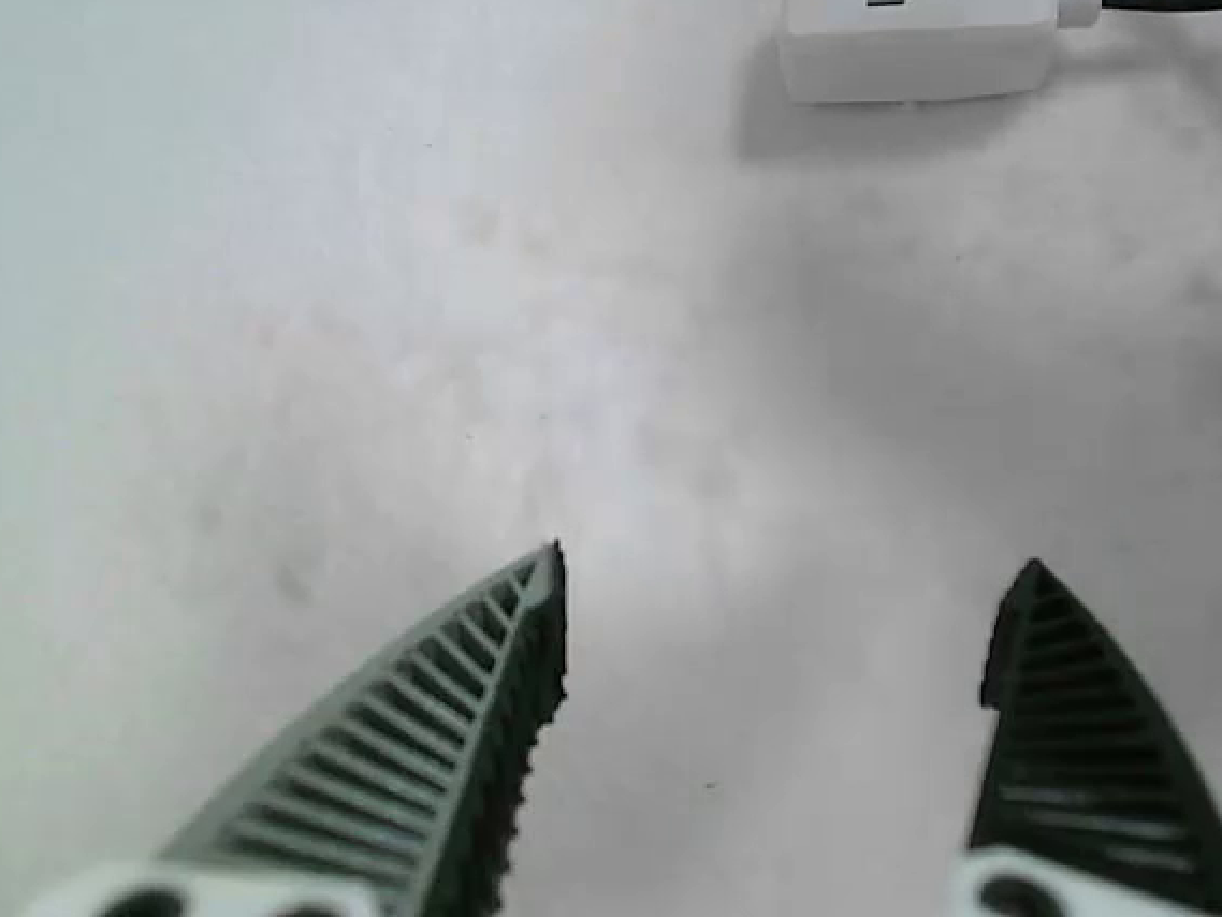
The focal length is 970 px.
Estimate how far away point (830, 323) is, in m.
0.182
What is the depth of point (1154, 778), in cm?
8.7
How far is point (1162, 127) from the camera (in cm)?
17.6
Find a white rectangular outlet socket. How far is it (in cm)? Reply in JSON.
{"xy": [920, 5], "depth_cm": 17.5}
